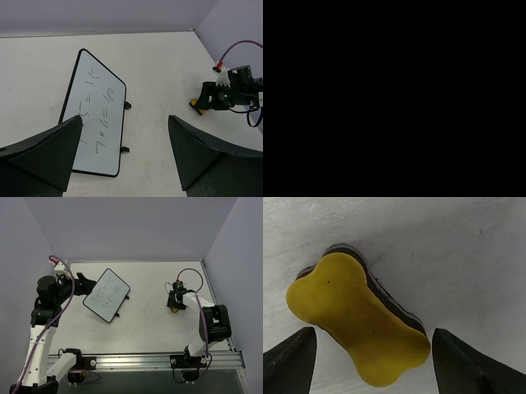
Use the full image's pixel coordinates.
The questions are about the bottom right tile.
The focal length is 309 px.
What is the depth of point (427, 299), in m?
0.158
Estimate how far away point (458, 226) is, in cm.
14.4
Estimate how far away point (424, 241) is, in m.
0.147
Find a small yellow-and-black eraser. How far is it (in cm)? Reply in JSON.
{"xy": [360, 317], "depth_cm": 14.0}
